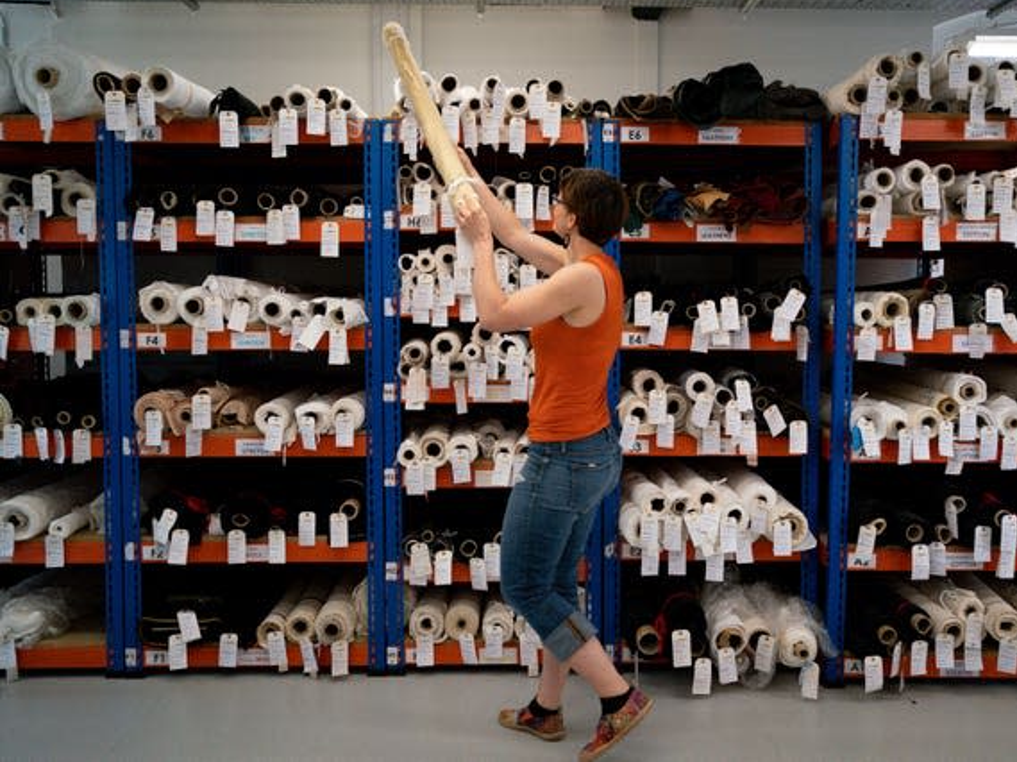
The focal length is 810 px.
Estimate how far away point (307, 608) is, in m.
3.47
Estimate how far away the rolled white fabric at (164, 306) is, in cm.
340.0
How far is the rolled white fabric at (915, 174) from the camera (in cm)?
336.1
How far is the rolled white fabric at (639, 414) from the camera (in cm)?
341.2
